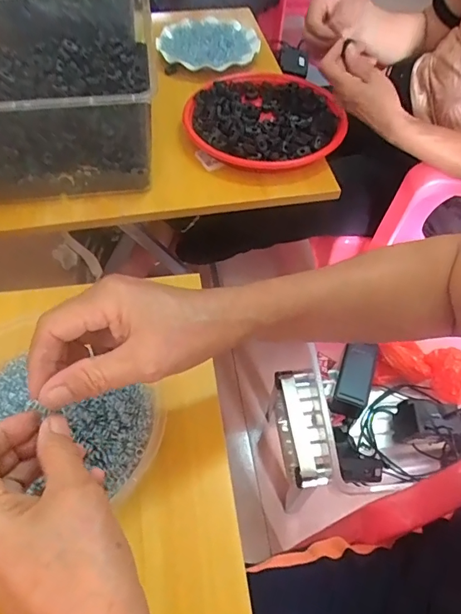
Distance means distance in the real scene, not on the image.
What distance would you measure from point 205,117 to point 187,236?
13.09 inches

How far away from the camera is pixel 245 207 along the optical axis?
1.999 ft

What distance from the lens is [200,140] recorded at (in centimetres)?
62.6

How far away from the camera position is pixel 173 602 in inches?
12.27

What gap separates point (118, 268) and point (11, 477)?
33.92 inches

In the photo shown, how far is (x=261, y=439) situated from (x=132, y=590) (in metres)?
0.752

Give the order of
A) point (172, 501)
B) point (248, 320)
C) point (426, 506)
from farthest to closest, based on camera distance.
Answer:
1. point (426, 506)
2. point (172, 501)
3. point (248, 320)

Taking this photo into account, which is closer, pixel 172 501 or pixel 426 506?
pixel 172 501

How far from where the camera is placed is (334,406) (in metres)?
0.700

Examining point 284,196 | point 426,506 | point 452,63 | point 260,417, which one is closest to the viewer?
point 426,506

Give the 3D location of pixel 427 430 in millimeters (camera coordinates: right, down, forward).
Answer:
(280, 176, 630)

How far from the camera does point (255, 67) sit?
0.781 m

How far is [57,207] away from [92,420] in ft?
1.117

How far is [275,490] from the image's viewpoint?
854mm

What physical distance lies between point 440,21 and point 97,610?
920 millimetres

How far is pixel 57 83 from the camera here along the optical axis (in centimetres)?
63.9

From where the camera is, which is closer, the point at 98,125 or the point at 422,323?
the point at 422,323

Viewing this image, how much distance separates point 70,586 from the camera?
193 mm

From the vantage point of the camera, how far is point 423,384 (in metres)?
0.740

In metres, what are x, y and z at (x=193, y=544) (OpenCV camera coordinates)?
(-0.028, 0.177, 0.331)

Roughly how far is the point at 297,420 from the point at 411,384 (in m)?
0.201

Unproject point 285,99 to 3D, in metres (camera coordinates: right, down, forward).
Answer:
(0.087, -0.331, 0.705)

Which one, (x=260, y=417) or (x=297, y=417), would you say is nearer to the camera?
(x=297, y=417)
